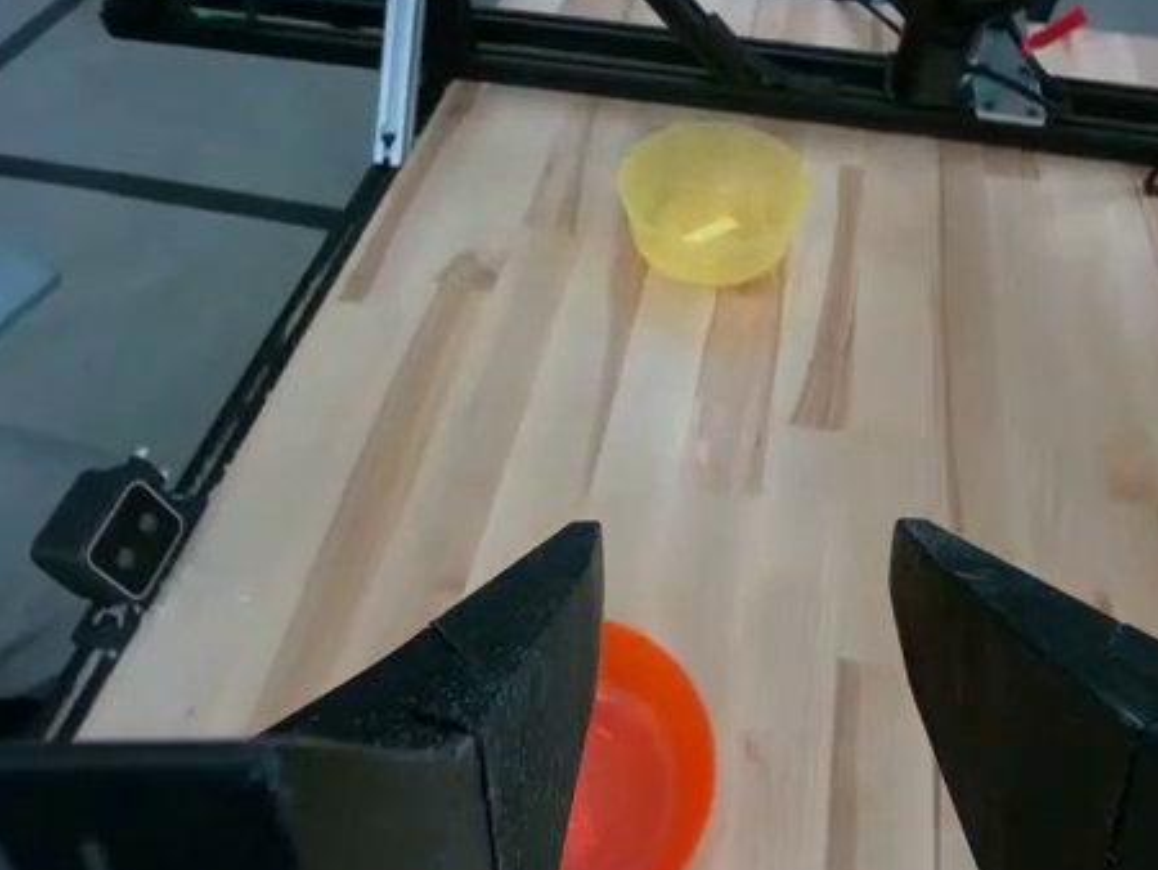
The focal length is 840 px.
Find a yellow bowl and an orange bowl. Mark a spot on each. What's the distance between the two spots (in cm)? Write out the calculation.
Yellow bowl: at (711, 178), depth ≈ 54.9 cm
Orange bowl: at (644, 801), depth ≈ 34.2 cm
Gap in the image plane ≈ 31.6 cm
Depth gap = 54.9 − 34.2 = 20.7 cm
Straight-line distance = √(gap in the image plane² + depth gap²) = √(31.6² + 20.7²) = 37.8 cm
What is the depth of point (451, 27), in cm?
61.1
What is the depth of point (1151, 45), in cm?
68.8
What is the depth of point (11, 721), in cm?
63.3
